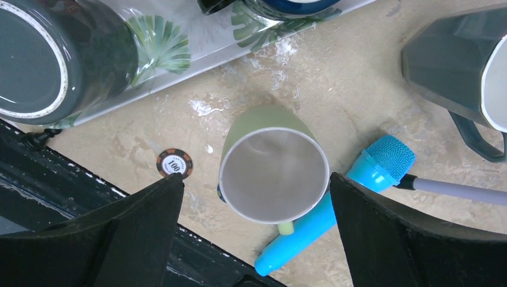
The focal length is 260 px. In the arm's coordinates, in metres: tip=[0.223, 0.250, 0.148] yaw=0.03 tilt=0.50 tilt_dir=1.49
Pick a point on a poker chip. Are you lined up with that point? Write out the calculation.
Poker chip: at (173, 159)
Spot straight below the gripper: (248, 131)
Error right in the picture ≈ -0.083 m
Error up in the picture ≈ -0.032 m
Picture right, in the arm's axes = (cos(yaw), sin(yaw)) = (cos(0.03), sin(0.03)) = (1.000, 0.030)
Picture up, in the arm's axes = (-sin(yaw), cos(yaw)) = (-0.030, 1.000)
Move = error right × picture right + error up × picture up = -0.083 × (1.000, 0.030) + (-0.032) × (-0.030, 1.000) = (-0.082, -0.034) m
Goal = tip + move = (0.223, 0.250) + (-0.082, -0.034) = (0.141, 0.216) m
Distance to move = √((-0.082)² + (-0.034)²) = 0.089 m
Lined up (within 0.02 m)? 0.089 ≥ 0.02, so no
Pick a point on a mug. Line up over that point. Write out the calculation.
Mug: at (265, 127)
Spot straight below the gripper: (248, 131)
Error right in the picture ≈ 0.009 m
Error up in the picture ≈ 0.029 m
Picture right, in the arm's axes = (cos(yaw), sin(yaw)) = (cos(0.03), sin(0.03)) = (1.000, 0.030)
Picture up, in the arm's axes = (-sin(yaw), cos(yaw)) = (-0.030, 1.000)
Move = error right × picture right + error up × picture up = 0.009 × (1.000, 0.030) + 0.029 × (-0.030, 1.000) = (0.008, 0.029) m
Goal = tip + move = (0.223, 0.250) + (0.008, 0.029) = (0.231, 0.279) m
Distance to move = √(0.008² + 0.029²) = 0.030 m
Lined up to begin with (within 0.02 m)? 0.030 ≥ 0.02, so no
